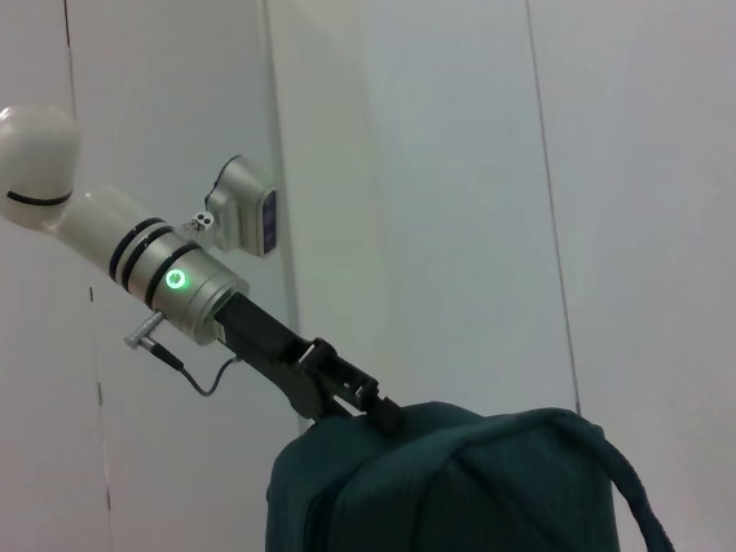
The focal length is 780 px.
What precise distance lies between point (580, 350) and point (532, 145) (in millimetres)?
212

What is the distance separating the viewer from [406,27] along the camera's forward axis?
101.7 cm

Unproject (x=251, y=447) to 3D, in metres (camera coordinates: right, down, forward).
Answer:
(-0.219, 0.325, 1.472)

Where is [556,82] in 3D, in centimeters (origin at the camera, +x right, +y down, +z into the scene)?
(18.0, -18.5, 75.5)

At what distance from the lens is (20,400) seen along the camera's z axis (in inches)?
52.34

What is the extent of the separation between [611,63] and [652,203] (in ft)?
0.427

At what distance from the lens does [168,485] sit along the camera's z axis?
1.408 meters

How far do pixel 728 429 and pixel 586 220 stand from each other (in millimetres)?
222

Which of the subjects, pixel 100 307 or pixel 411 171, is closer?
pixel 411 171

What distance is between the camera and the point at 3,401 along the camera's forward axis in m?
1.320

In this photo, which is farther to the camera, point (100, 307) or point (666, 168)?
point (100, 307)

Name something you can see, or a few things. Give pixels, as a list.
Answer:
- bag (457,508)

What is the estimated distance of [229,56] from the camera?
59.60 inches

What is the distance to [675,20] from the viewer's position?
61.8 cm

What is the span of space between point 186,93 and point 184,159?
0.410 feet

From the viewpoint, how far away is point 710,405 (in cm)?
61.7

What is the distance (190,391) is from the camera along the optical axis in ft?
4.720

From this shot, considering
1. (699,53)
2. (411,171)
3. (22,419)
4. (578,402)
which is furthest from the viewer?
(22,419)
